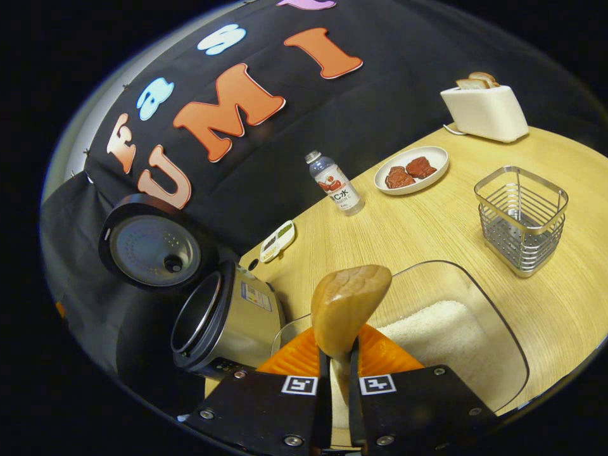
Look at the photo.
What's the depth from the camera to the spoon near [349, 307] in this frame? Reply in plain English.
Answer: That's 8.2 centimeters.
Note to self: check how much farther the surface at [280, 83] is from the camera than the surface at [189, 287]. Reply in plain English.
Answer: By about 13.0 centimeters.
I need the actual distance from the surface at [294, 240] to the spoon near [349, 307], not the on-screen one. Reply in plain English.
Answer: It comes to 53.9 centimeters.
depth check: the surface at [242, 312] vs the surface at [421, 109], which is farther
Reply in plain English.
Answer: It would be the surface at [421, 109].
